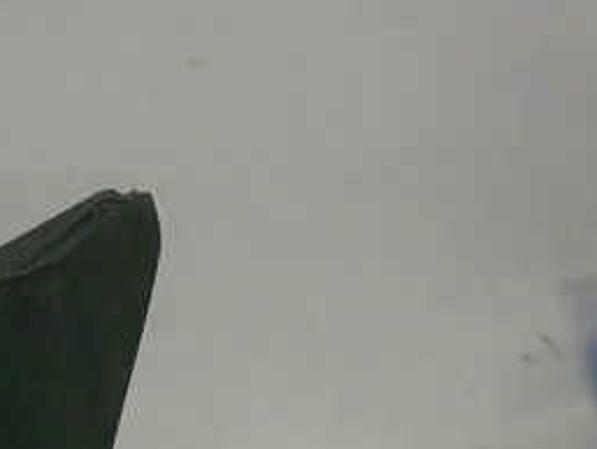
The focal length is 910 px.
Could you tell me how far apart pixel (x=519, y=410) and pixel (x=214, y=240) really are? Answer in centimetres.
around 15.7 centimetres
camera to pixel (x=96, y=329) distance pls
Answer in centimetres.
around 12.9 centimetres
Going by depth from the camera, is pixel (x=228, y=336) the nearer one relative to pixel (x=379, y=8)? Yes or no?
yes
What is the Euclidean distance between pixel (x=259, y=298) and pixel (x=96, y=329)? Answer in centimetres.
around 26.6 centimetres
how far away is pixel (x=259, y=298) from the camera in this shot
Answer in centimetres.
around 39.5 centimetres
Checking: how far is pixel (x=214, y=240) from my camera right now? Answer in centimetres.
around 39.7 centimetres
